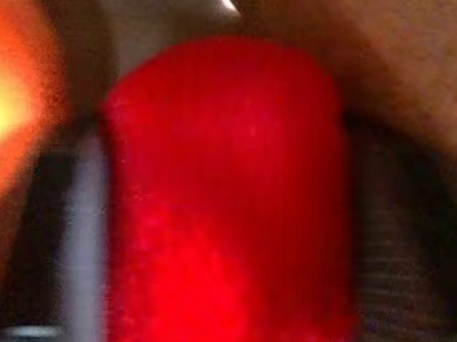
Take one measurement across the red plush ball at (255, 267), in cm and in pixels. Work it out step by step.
Real size ~ 3.0 cm
Endpoints: (110, 258), (349, 273)
Size in the image = sqrt((349 - 110)**2 + (273 - 258)**2) = 239 px
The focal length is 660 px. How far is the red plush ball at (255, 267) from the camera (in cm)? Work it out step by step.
Distance = focal length * real size / size in the image = 660 * 3.0 / 239 = 8.3 cm
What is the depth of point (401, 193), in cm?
7.4
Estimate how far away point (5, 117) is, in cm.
9.1
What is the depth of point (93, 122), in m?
0.092
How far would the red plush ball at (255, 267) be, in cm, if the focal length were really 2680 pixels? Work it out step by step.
Distance = focal length * real size / size in the image = 2680 * 3.0 / 239 = 33.6 cm
